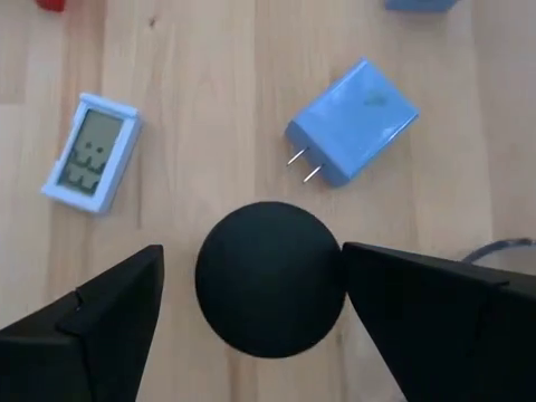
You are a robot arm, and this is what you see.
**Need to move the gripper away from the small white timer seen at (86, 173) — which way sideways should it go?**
right

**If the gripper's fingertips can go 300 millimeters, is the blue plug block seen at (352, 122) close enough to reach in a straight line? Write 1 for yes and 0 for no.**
1

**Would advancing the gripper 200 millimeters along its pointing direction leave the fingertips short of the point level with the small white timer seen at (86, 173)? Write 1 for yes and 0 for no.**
0

